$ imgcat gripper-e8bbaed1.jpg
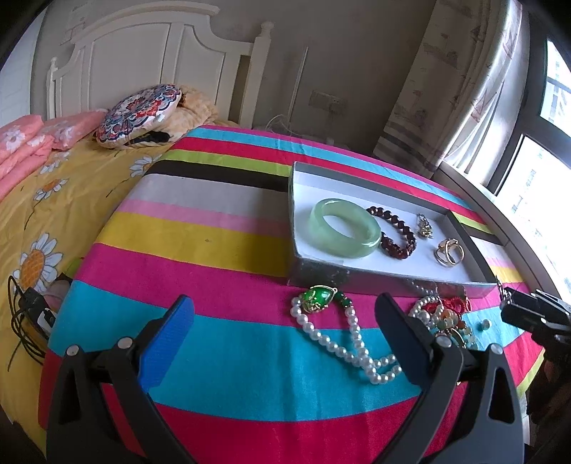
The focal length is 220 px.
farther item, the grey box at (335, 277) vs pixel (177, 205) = Pixel (177, 205)
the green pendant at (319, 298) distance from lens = 0.152 metres
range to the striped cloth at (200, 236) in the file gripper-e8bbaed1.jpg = 0.185 metres
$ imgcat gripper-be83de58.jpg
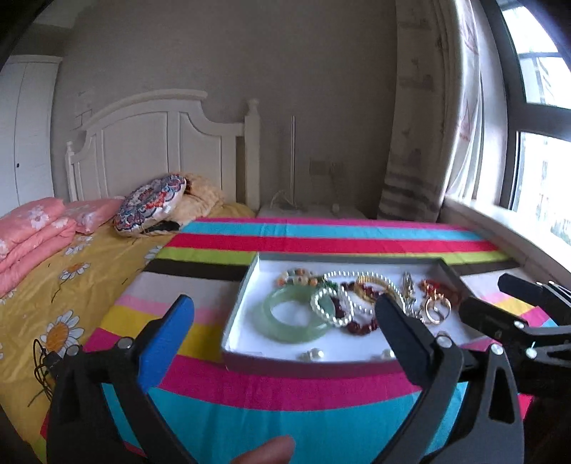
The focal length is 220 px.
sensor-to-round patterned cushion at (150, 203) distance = 0.719 metres
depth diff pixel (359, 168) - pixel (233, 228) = 0.636 metres
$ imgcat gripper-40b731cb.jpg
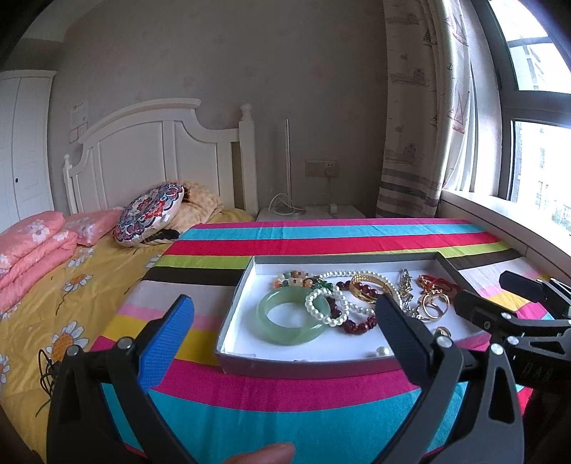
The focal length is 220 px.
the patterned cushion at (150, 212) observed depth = 0.731 metres
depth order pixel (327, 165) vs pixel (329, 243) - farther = Pixel (327, 165)
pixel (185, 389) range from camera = 0.143 metres
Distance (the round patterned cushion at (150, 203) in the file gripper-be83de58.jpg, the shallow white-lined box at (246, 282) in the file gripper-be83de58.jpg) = 0.685 metres
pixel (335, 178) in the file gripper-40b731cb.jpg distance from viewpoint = 1.124 metres
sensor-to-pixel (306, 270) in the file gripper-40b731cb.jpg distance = 0.304 metres
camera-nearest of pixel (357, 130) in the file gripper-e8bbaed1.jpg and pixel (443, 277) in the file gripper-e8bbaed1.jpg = Pixel (443, 277) in the file gripper-e8bbaed1.jpg
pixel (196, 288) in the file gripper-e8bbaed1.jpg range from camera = 0.146 metres
